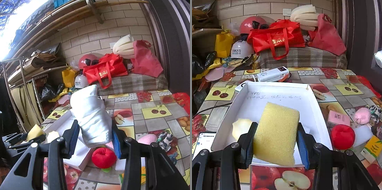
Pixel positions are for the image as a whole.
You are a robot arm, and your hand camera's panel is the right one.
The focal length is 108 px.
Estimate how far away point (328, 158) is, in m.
0.06
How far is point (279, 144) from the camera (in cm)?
8.8
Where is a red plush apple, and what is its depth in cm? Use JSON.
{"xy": [343, 137], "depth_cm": 19.2}
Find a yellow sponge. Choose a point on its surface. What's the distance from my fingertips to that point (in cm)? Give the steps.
Where the fingertips would meet: pixel (276, 128), depth ≈ 13.1 cm
Yellow sponge: pixel (276, 134), depth ≈ 9.4 cm
Forward = object depth - fingertip depth = 9.4 - 13.1 = -3.7 cm
Right of the fingertips ≈ 0.0 cm
Down from the fingertips ≈ -0.4 cm
Straight-line distance = sqrt(forward^2 + right^2 + down^2) = sqrt((-3.7)^2 + 0.0^2 + (-0.4)^2) = 3.7 cm
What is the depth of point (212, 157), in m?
0.07
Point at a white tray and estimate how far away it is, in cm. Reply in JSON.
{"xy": [319, 111], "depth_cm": 27.7}
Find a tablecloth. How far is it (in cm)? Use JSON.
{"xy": [343, 88], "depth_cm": 46.3}
